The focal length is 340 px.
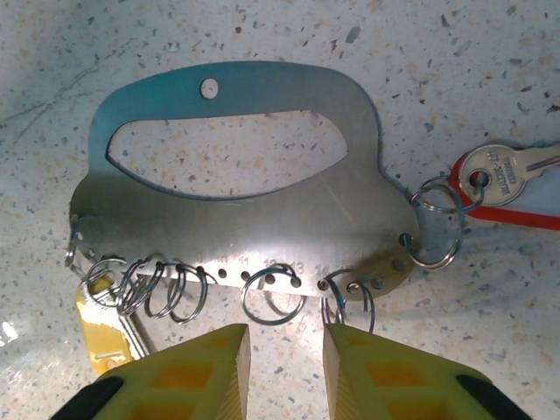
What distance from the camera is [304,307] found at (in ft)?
0.420

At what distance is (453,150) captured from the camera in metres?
0.104

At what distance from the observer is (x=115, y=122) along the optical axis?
146 millimetres

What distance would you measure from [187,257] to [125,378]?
0.265ft

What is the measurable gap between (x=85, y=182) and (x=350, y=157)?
0.394ft

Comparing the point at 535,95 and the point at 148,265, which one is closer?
the point at 535,95

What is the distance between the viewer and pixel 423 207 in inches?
4.30

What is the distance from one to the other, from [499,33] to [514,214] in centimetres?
5.2

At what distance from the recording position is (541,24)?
93 millimetres

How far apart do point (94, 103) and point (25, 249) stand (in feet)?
0.293

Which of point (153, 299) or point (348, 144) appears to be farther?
point (153, 299)

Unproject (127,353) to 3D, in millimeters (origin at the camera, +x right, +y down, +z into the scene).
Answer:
(-72, 65, 158)

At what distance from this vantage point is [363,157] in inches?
4.46

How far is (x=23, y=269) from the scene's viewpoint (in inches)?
7.08

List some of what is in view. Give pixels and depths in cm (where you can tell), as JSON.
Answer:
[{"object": "red-tagged key", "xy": [499, 171], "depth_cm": 9.9}, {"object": "keyring", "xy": [304, 302]}, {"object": "yellow-tagged key", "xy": [101, 324], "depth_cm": 15.9}]

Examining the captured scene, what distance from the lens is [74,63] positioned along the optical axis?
5.87 inches

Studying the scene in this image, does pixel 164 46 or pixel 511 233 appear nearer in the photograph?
pixel 511 233

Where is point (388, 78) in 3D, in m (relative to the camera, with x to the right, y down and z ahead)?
(0.034, -0.043, 0.107)
